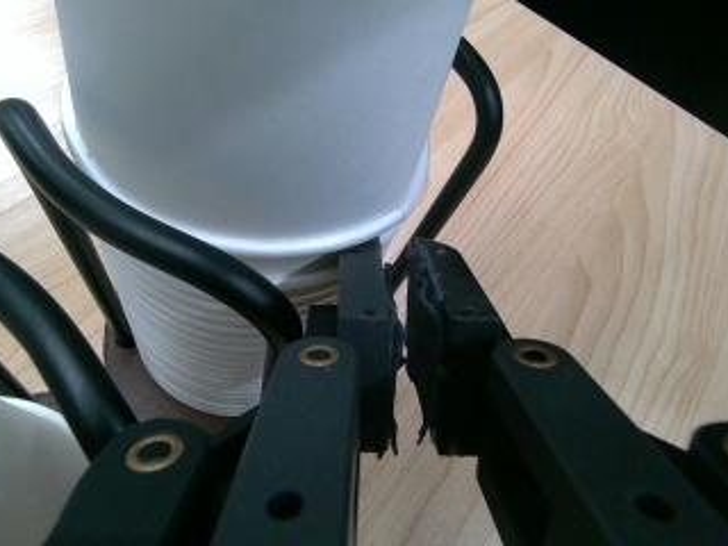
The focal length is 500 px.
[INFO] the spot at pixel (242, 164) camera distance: 8.0cm
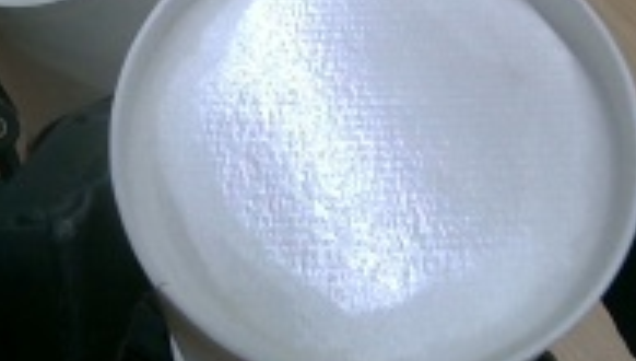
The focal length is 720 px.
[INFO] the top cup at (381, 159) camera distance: 7.8cm
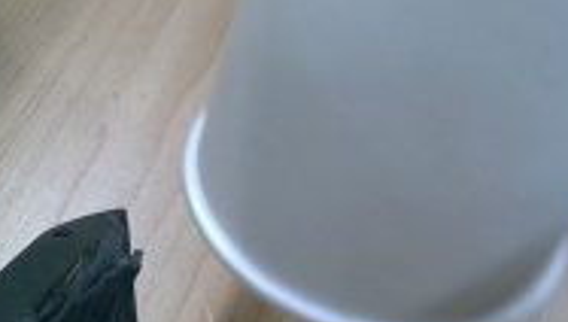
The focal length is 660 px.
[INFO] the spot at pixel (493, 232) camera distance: 9.3cm
